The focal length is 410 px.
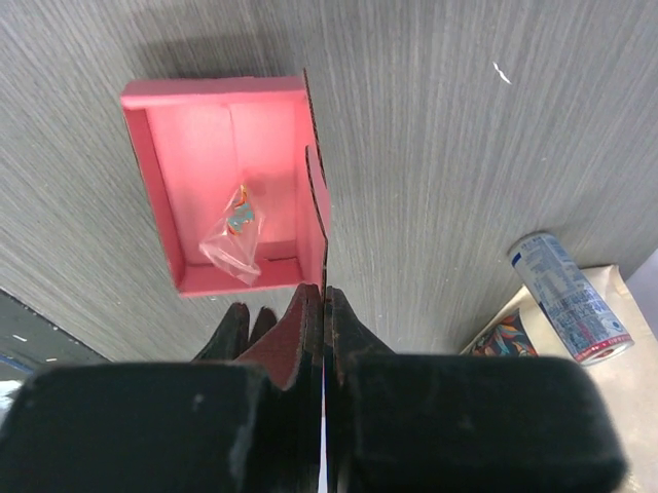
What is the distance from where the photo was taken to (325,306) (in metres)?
0.122

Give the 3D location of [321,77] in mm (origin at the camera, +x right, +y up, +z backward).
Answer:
(-5, 97, -228)

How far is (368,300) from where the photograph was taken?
0.450m

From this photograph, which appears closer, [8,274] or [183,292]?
[183,292]

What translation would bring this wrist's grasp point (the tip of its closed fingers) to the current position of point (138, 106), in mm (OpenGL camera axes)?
(-80, 80, -25)

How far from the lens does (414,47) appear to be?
0.228m

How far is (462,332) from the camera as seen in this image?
60.7cm

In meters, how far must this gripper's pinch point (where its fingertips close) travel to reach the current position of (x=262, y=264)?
0.130

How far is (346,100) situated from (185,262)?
5.67 inches

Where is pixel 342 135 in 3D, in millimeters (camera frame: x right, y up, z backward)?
(8, 74, -264)

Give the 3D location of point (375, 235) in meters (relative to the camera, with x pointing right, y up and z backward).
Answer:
(0.041, 0.012, -0.360)

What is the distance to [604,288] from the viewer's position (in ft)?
1.759

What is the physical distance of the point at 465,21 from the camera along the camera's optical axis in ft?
0.734

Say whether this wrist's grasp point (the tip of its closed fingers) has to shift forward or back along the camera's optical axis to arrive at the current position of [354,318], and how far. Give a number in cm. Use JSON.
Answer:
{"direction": "back", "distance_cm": 3.9}

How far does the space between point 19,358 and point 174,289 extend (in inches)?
6.44

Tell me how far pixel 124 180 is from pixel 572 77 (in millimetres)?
305

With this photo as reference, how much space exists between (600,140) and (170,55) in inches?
13.32

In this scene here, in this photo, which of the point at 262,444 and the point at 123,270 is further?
the point at 123,270

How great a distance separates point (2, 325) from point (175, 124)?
251 mm

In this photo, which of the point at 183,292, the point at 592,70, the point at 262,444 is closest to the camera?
the point at 262,444

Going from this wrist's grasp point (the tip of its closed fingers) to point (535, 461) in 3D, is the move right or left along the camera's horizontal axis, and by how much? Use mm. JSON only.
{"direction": "right", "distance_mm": 18}

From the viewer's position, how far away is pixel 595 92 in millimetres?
293

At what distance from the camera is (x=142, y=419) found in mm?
31

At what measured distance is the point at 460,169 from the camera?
320 mm

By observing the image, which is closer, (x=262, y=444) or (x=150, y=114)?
(x=262, y=444)

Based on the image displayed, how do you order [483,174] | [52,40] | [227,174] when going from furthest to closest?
[483,174], [227,174], [52,40]

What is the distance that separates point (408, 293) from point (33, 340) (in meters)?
0.368
